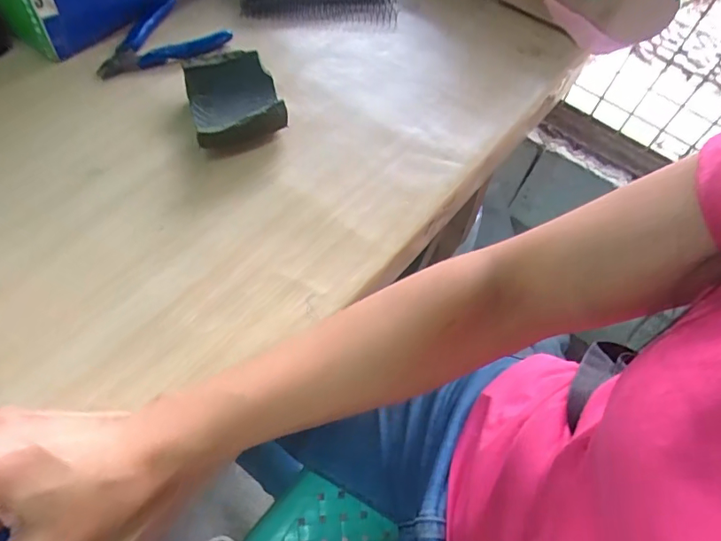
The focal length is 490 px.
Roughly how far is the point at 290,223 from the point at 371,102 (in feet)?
0.53

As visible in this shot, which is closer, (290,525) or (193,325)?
(193,325)

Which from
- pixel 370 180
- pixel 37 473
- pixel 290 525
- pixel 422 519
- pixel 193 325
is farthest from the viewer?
pixel 290 525

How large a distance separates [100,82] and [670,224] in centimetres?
46.3

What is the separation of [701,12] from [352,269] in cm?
78.0

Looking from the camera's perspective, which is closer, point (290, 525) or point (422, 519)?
point (422, 519)

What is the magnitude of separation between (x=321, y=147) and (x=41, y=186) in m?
0.23

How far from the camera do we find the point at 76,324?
1.113 feet

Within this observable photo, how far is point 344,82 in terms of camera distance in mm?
473

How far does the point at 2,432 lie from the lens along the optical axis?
22.4 cm

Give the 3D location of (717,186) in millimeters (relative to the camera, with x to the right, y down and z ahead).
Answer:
(152, -36, 211)

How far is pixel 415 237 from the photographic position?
414 mm

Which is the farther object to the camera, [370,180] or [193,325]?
[370,180]

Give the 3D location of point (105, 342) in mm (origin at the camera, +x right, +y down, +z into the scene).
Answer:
(-170, 48, 330)

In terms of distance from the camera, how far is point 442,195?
1.392 ft

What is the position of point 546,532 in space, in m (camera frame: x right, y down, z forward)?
(0.102, 0.144, 0.271)

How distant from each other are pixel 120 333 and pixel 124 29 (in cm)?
31.7

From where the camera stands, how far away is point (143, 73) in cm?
46.3

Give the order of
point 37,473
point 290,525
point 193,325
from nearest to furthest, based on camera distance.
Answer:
point 37,473, point 193,325, point 290,525

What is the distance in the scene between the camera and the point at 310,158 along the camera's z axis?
16.91 inches

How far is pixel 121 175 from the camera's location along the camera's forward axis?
1.300 feet

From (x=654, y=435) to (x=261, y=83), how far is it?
0.39 meters

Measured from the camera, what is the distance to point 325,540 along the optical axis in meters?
0.51
